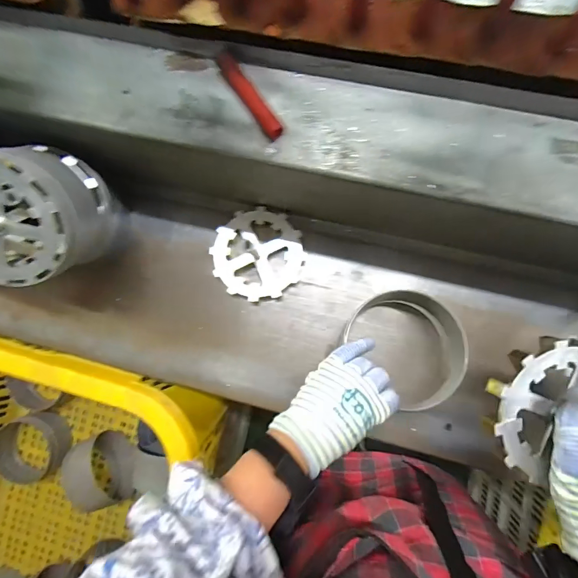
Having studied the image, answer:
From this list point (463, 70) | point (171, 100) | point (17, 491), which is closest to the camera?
point (463, 70)

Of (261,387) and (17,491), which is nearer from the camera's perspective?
(261,387)

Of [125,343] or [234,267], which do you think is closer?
[234,267]

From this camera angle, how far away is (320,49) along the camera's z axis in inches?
12.57

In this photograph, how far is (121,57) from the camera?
13.83 inches

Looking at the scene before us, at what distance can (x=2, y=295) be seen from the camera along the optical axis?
56.2 centimetres

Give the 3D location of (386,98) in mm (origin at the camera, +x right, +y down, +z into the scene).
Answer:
(87, -169, 329)

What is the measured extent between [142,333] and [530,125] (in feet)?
1.74

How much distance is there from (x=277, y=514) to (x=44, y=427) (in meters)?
0.71

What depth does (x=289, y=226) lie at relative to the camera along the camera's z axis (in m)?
0.49

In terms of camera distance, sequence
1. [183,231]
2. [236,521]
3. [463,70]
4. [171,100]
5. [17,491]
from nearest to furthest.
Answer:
[236,521] < [463,70] < [171,100] < [183,231] < [17,491]

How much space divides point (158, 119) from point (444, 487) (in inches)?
22.81

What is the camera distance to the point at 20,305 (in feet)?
1.93

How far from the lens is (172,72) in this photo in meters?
0.34

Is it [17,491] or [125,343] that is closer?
[125,343]

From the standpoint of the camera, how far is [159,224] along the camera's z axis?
537mm

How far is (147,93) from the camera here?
35.1 centimetres

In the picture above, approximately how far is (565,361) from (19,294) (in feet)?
2.37

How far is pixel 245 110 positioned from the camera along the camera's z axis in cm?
33.5

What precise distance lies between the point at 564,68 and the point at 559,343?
0.22m

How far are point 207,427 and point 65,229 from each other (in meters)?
0.38

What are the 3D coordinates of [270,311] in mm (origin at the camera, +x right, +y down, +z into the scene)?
(-26, 31, 507)

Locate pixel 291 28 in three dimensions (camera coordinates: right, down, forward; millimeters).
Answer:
(2, -222, 316)
